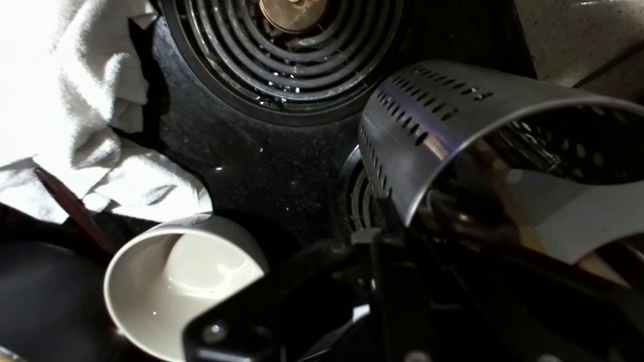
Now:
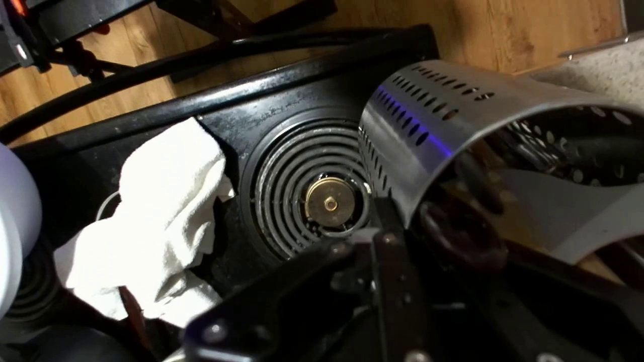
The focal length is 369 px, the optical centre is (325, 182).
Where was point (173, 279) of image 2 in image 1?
[96, 138]
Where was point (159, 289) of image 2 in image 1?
[74, 149]
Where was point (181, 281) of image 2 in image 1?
[110, 141]
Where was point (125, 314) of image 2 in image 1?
[64, 214]
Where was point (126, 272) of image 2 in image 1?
[19, 134]
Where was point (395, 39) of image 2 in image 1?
out of view
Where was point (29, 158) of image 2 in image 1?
out of view
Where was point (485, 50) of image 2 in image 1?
out of view
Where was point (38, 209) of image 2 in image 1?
out of view
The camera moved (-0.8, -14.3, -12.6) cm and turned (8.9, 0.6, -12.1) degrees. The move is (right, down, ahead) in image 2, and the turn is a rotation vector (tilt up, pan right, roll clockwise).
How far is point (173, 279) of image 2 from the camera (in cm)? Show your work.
Same point in image 1: (96, 138)
Lens distortion: small
Corrected for the turn = (96, 138) rotated by (-8.9, -0.6, 12.1) degrees = (103, 148)
Disparity in y = 148 − 279 = -131 px
Pixels from centre = 148 − 182 = -34 px
Depth = (focal length × move down − pixels from centre × move ahead) ÷ disparity = (369 × (-14.3) − (-34) × (-12.6)) ÷ (-131) = (-5276.7 − 428.4) ÷ (-131) = -5705.1 ÷ (-131) = 43.6 cm
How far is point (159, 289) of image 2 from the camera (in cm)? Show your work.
Same point in image 1: (74, 149)
Lens distortion: small
Corrected for the turn = (74, 149) rotated by (-8.9, -0.6, 12.1) degrees = (78, 154)
Disparity in y = 154 − 289 = -135 px
Pixels from centre = 154 − 182 = -28 px
Depth = (focal length × move down − pixels from centre × move ahead) ÷ disparity = (369 × (-14.3) − (-28) × (-12.6)) ÷ (-135) = (-5276.7 − 352.8) ÷ (-135) = -5629.5 ÷ (-135) = 41.7 cm
